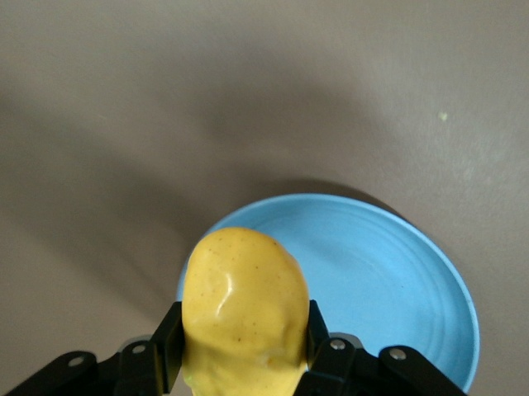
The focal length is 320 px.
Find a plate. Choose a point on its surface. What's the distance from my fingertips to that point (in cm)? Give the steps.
Where the fingertips would meet: pixel (245, 315), depth ~ 16.4 cm
Plate: pixel (384, 286), depth ~ 20.8 cm
Forward = object depth - fingertip depth = 20.8 - 16.4 = 4.4 cm
Right of the fingertips ~ 8.8 cm
Down from the fingertips ~ -0.3 cm
Total distance = sqrt(forward**2 + right**2 + down**2) = sqrt(4.4**2 + 8.8**2 + (-0.3)**2) = 9.8 cm
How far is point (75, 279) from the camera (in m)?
0.279
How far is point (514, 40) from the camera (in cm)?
16.4
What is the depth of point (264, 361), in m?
0.121
